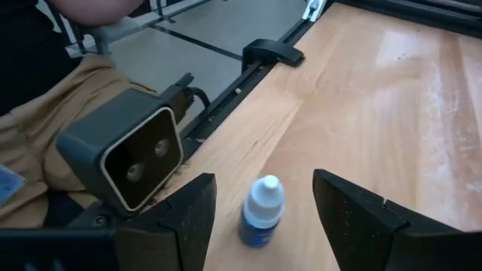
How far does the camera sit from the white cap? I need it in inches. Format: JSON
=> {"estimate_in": 4}
